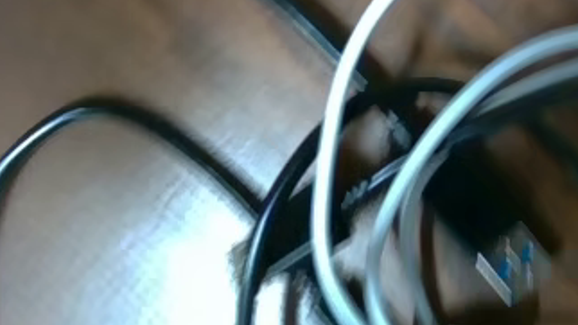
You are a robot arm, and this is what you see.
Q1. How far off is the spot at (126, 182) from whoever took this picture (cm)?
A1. 15.1

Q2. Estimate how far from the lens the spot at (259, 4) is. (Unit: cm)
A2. 13.2

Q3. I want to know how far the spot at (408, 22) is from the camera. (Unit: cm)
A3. 12.2

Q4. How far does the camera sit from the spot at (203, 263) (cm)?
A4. 14.8

